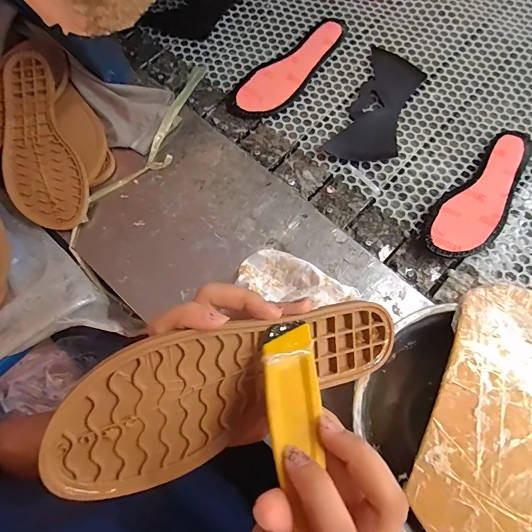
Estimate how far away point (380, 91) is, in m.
0.526
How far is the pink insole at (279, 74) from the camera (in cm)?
54.4
